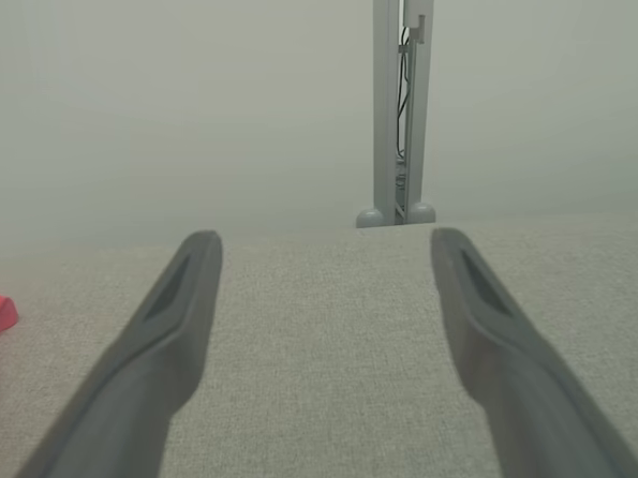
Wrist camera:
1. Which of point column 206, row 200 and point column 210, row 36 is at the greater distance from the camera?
point column 206, row 200
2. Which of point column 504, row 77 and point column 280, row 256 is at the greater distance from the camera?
point column 504, row 77
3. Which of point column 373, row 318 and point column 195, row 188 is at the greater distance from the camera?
point column 195, row 188
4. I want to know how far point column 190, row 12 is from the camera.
61.0 cm
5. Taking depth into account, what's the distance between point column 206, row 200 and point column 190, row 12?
25.0 cm
